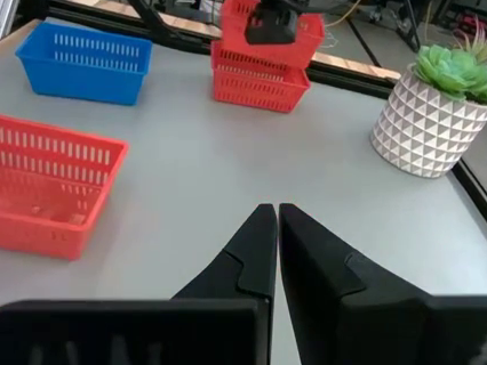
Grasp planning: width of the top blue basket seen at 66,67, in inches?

My estimate is 5.8 inches.

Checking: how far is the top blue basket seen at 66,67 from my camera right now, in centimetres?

The camera is 44.3 centimetres from the top blue basket seen at 66,67.

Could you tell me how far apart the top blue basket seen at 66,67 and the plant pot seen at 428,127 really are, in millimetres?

It's about 461 millimetres.

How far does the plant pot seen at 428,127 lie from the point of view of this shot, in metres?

Maybe 0.487 metres.

